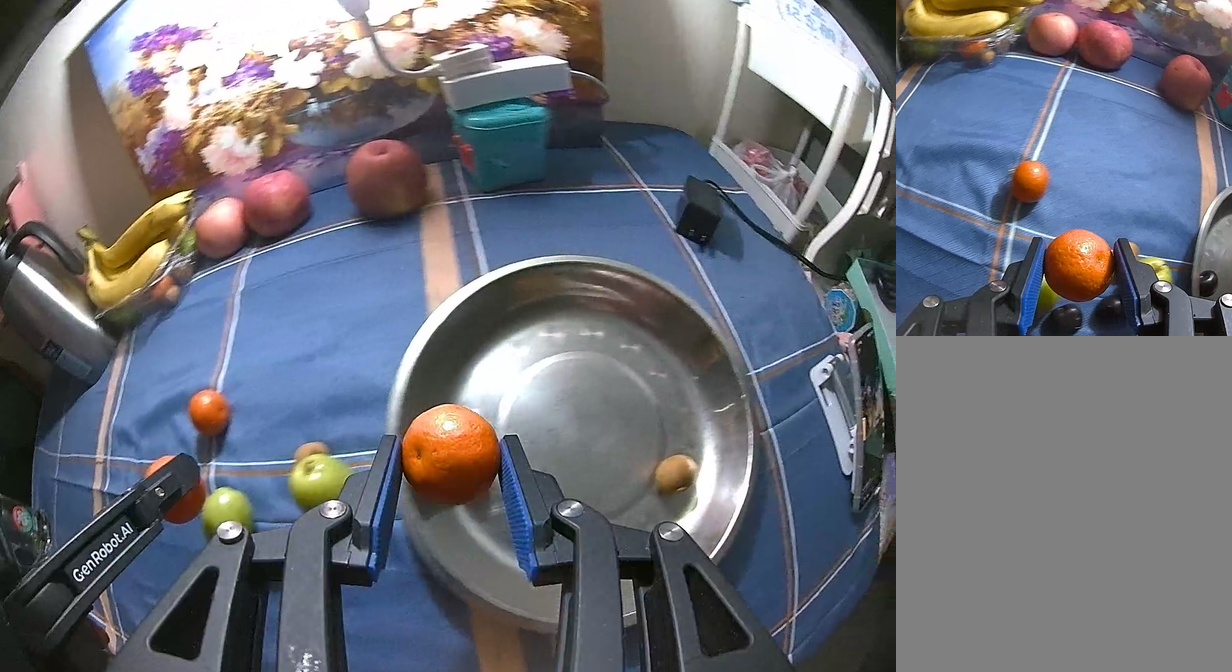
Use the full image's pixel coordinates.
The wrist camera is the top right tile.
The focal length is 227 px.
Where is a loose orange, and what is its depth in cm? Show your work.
Location: (1029, 181)
Edges: (1026, 203), (1034, 160)
Span in the image = sqrt((1034 - 1026)^2 + (203 - 160)^2) = 44 px
True span: about 3.7 cm
Depth = focal length * true span / span in the image = 227 * 3.7 / 44 = 19.1 cm
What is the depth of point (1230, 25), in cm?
23.5
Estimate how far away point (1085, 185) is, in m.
0.22
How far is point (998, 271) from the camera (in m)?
0.17
